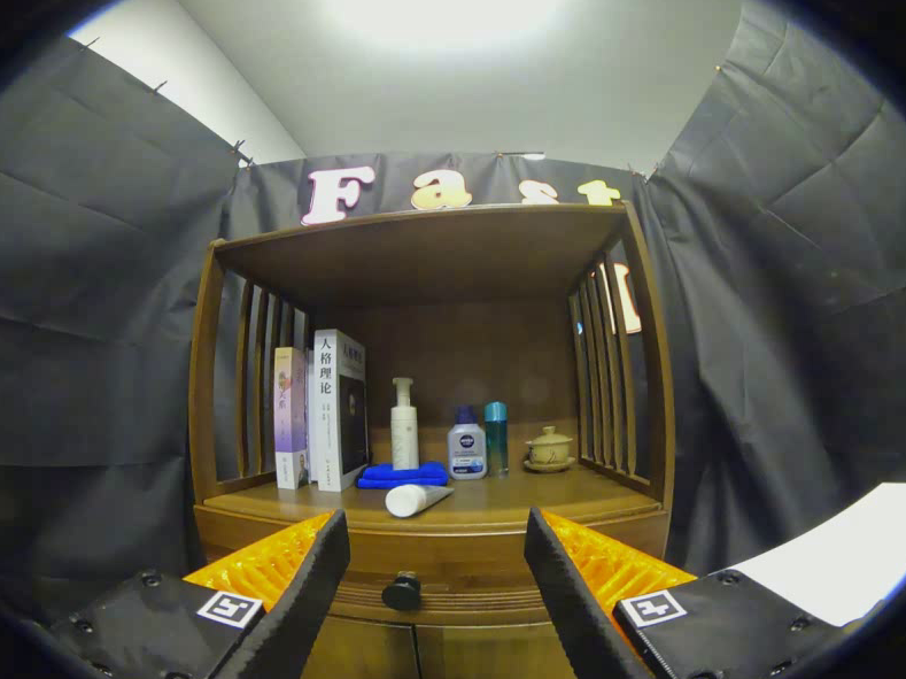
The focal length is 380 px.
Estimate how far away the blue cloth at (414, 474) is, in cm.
58.5
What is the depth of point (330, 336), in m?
0.550
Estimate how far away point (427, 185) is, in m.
1.841
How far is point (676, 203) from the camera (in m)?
1.318
